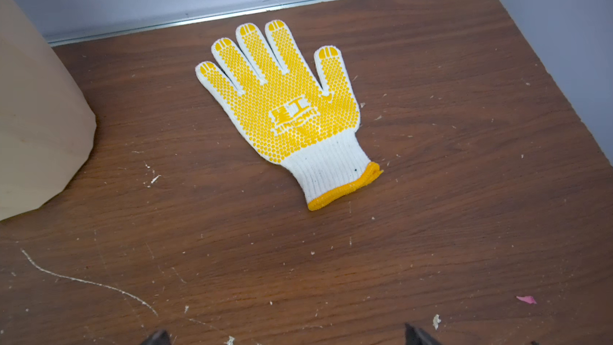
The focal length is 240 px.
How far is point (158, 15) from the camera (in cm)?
31.9
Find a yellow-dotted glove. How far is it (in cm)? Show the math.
Pixel: (296, 118)
Edges: (251, 144), (346, 70)
Span in pixels = √((346 − 251)² + (144 − 70)²) = 120 px
Actual span ≈ 13.2 cm
Distance from the camera = focal length × actual span ÷ span in pixels = 240 × 13.2 ÷ 120 = 26.4 cm
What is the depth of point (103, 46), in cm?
29.0
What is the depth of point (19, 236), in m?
0.218
